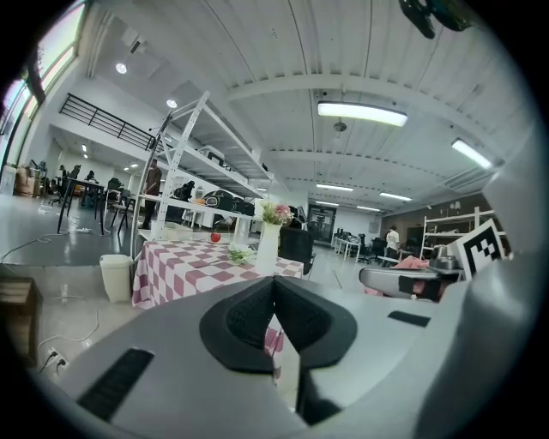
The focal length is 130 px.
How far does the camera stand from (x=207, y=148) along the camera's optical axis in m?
1.199

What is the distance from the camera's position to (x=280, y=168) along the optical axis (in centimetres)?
426.9

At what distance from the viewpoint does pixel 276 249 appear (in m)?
0.587

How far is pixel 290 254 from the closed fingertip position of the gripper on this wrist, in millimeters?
1721

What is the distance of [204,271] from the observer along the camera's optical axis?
46.3cm

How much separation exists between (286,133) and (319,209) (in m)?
3.764

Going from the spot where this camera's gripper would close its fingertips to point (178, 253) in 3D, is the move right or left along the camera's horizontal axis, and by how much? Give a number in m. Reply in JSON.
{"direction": "left", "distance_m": 0.482}

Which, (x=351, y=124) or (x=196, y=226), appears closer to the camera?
(x=351, y=124)

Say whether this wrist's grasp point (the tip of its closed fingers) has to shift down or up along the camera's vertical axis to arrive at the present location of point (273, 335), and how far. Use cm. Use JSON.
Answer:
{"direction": "down", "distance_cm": 33.0}

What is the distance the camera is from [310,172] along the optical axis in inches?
161.94

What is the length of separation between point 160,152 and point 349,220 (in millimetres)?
6112

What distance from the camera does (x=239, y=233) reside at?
267.8 centimetres

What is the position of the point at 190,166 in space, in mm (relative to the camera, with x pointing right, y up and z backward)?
(-895, 528, -1233)

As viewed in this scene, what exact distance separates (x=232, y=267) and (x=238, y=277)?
0.092 meters

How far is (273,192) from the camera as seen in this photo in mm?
5848

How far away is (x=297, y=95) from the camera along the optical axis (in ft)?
4.868

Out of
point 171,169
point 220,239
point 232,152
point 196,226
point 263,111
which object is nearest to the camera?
point 171,169

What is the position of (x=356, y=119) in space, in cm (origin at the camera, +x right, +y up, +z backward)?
(137.3, 157.0, -161.8)

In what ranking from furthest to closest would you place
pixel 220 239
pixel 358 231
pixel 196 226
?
pixel 358 231, pixel 196 226, pixel 220 239

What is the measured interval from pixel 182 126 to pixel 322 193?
516.4 centimetres

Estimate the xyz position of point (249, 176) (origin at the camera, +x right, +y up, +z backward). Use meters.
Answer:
(-0.482, 0.796, -2.568)

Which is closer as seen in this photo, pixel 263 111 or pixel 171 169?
pixel 171 169

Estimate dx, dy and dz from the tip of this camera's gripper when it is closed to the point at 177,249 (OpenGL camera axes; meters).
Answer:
(-0.527, -0.137, -0.488)

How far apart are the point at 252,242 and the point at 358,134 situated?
9.164ft

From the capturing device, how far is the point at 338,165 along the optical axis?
10.539ft

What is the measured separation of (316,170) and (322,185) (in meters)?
0.542

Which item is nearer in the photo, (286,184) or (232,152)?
(232,152)
